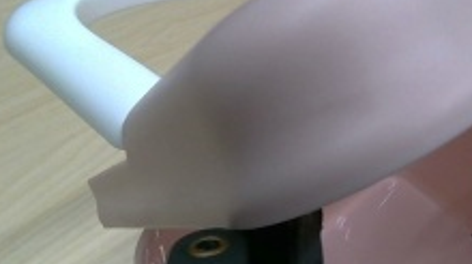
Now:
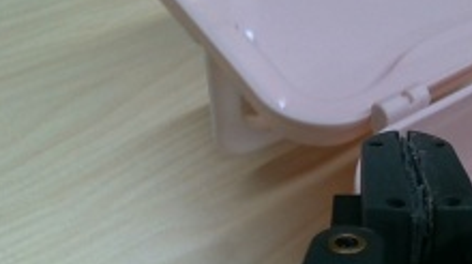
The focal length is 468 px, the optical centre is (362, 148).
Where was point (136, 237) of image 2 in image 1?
out of view
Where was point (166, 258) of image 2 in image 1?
out of view
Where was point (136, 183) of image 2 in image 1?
out of view
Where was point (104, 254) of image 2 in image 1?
out of view
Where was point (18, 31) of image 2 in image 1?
out of view
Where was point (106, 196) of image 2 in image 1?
out of view
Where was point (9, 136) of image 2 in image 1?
out of view
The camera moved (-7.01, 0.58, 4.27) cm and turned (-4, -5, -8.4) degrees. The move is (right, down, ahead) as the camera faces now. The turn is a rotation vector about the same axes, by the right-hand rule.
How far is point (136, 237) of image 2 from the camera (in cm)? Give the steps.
Match in image 1: out of view, so can't triangulate
Depth ≈ 23.8 cm
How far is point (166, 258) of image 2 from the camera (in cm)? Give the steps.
Match in image 1: out of view, so can't triangulate
Depth ≈ 23.5 cm
